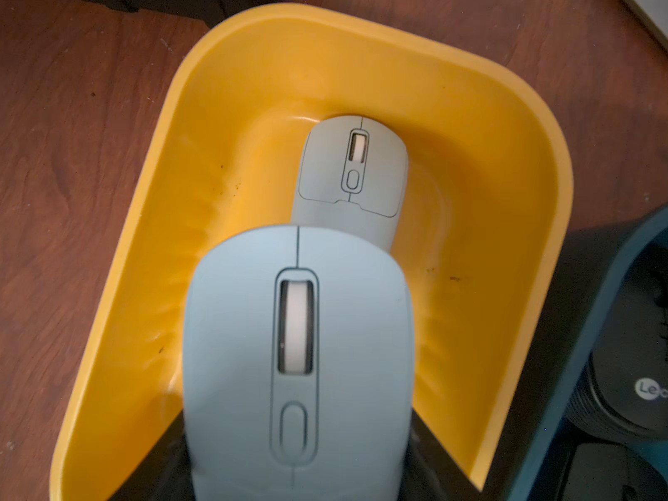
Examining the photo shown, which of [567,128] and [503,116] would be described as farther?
[567,128]

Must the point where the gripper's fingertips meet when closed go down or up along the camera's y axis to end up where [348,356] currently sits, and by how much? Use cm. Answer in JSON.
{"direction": "up", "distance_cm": 2.8}

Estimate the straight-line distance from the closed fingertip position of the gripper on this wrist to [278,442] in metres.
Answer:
0.035

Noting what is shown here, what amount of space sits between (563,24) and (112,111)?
0.958 ft

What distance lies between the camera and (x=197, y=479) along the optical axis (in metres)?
0.062

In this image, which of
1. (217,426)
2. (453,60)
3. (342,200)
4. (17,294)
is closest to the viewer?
(217,426)

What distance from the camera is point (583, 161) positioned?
187mm

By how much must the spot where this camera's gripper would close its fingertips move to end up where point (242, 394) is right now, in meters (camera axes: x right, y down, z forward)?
(-0.011, -0.020, -0.034)

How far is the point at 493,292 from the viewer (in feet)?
0.437

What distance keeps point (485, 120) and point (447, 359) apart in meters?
0.105

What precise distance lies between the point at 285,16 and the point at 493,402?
16.1cm

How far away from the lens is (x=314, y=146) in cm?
14.3

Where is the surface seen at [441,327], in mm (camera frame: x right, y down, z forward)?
(58, 39, 162)

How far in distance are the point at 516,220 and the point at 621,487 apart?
140mm

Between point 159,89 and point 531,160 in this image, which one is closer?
point 531,160

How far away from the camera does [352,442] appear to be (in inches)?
2.50

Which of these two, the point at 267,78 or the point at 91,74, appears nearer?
the point at 267,78

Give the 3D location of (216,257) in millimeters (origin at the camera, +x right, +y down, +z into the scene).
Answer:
(-28, 1, 64)

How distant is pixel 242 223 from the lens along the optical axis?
0.170 metres

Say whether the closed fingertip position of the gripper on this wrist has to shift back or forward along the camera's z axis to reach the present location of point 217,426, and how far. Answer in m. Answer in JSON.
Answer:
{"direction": "back", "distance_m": 0.034}

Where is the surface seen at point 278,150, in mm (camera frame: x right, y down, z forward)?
(-35, -57, 170)

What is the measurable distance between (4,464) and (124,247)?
0.200m

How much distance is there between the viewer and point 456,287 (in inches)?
6.27

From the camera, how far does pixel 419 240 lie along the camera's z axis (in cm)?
17.4

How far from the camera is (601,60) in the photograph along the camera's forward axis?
0.619ft

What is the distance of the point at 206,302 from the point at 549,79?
0.230 m

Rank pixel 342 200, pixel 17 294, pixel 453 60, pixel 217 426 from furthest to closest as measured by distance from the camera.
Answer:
pixel 17 294 > pixel 342 200 > pixel 453 60 > pixel 217 426
